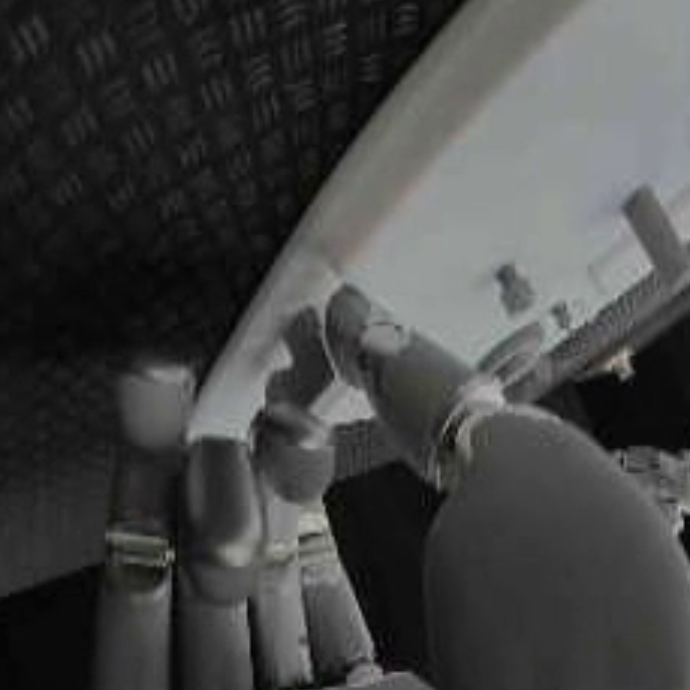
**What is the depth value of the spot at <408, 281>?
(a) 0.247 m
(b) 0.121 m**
(b) 0.121 m

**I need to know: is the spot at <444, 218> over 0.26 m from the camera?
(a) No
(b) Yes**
(a) No

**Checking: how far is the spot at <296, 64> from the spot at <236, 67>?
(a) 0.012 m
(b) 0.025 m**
(a) 0.012 m

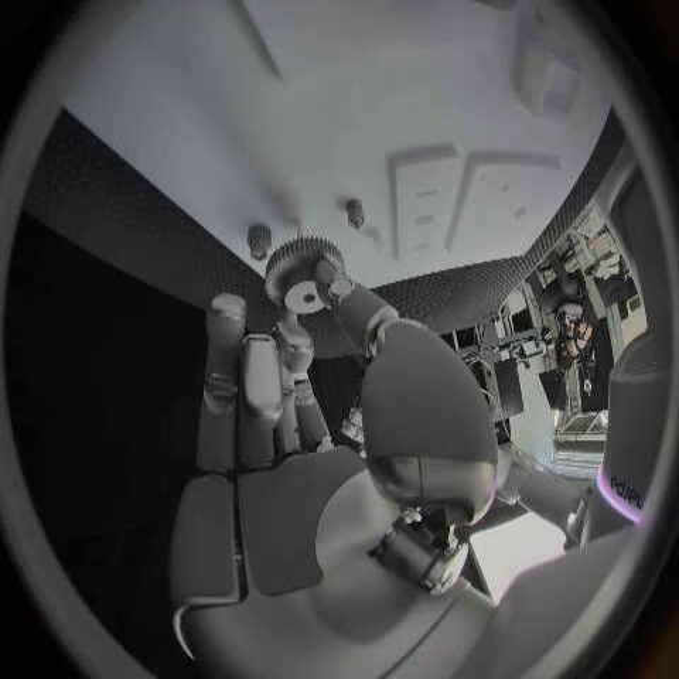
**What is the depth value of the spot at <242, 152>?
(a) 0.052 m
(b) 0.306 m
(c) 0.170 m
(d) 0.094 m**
(d) 0.094 m

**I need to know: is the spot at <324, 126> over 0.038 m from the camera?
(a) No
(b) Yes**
(b) Yes

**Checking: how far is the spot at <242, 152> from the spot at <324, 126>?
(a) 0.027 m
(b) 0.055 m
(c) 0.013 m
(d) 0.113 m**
(b) 0.055 m

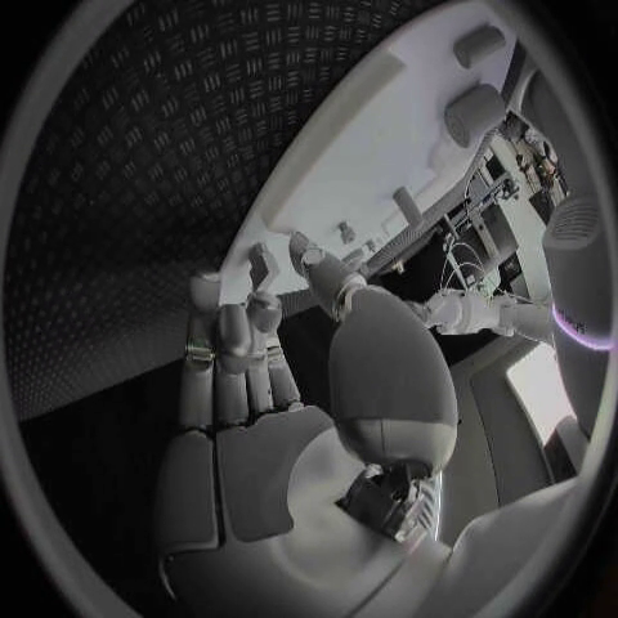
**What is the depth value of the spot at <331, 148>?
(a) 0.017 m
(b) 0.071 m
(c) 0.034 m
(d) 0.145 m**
(b) 0.071 m

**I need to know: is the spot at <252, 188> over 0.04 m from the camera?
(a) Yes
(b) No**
(a) Yes

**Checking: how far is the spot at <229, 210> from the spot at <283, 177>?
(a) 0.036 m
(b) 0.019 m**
(a) 0.036 m

